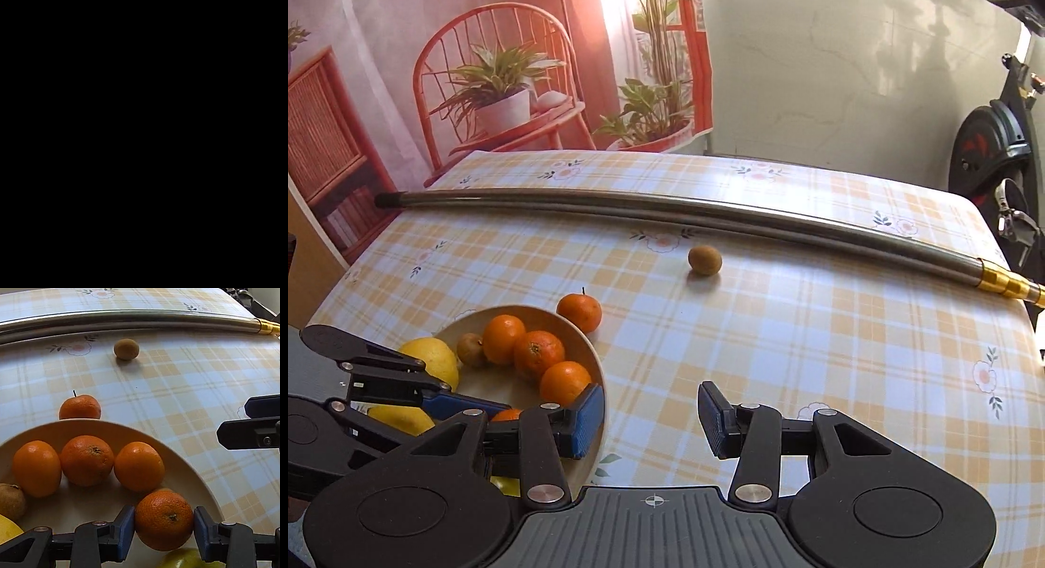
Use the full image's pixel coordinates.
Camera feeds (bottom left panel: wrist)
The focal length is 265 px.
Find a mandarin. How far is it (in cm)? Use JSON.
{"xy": [164, 521], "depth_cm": 13.7}
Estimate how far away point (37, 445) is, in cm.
17.0
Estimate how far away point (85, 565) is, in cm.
7.2
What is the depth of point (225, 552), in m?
0.101
